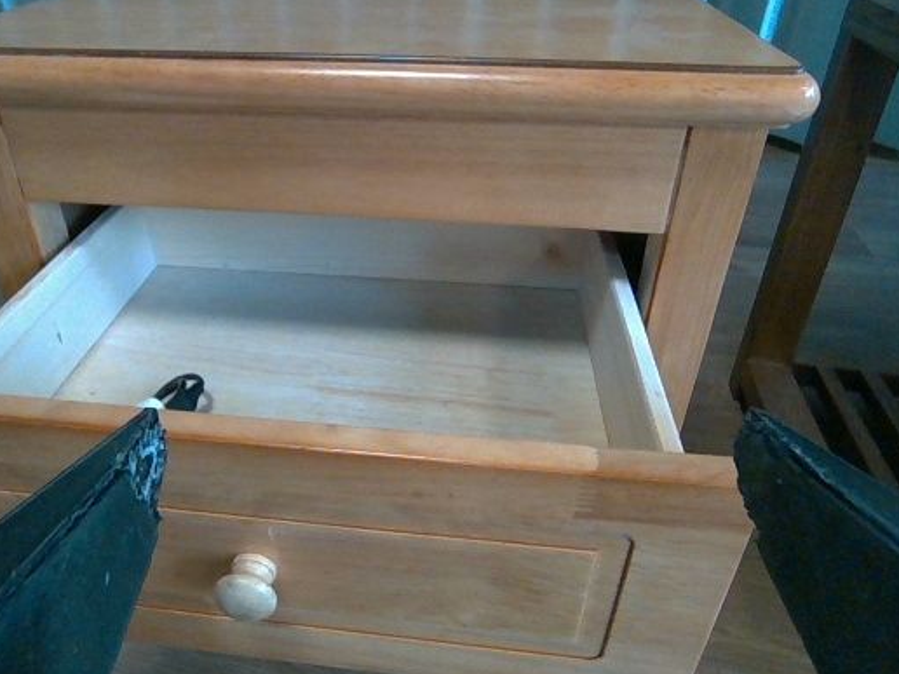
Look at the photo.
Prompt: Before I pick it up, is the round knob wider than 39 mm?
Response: no

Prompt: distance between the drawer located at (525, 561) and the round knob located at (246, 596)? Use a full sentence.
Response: In the real scene, the drawer located at (525, 561) and the round knob located at (246, 596) are separated by 107 mm, point to point.

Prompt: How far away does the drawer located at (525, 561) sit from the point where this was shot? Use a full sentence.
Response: From the look of it, the drawer located at (525, 561) is 261 mm from the camera.

